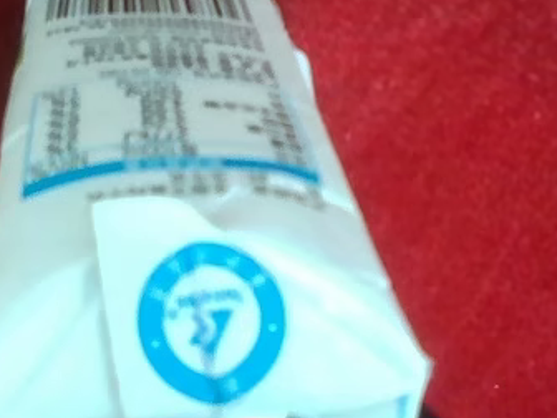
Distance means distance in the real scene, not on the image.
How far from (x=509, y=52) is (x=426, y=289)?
0.173 ft

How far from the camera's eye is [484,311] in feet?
0.72

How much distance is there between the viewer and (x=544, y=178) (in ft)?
0.67

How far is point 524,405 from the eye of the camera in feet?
0.77

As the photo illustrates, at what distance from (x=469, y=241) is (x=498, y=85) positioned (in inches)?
1.34

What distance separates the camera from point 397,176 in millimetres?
200

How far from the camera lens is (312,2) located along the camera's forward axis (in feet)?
0.59

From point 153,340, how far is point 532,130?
5.09 inches

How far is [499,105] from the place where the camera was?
0.20m

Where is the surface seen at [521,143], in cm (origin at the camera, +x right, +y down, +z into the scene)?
(4.8, -1.3, 20.1)

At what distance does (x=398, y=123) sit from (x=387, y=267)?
32mm

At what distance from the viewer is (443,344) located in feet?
0.73

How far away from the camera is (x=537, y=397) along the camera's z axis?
0.23 metres

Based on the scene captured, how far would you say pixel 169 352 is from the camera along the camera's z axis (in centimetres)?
8.9

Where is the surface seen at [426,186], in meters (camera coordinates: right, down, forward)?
(0.029, -0.004, 0.202)

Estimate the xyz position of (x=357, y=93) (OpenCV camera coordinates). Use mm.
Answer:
(15, -22, 190)
